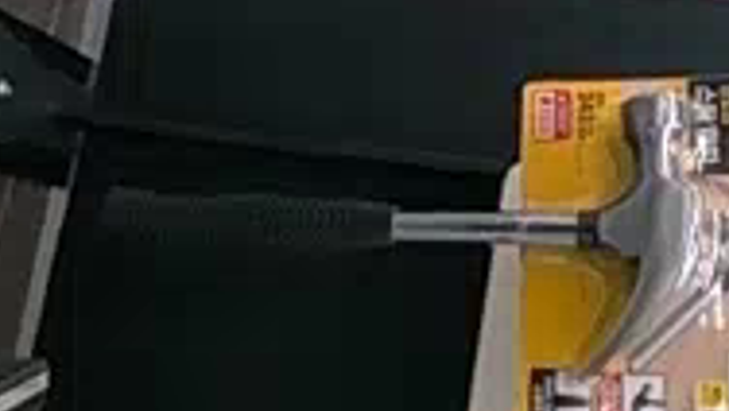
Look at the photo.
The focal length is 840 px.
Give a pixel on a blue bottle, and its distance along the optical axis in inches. I don't see the blue bottle anywhere in the frame.
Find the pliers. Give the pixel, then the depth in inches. I don't see the pliers anywhere in the frame.
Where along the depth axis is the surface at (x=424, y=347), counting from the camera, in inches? It's about 15.4 inches away.
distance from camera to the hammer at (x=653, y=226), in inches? I'd estimate 10.5 inches.
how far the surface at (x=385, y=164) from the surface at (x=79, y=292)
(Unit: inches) The distance is about 6.8 inches.
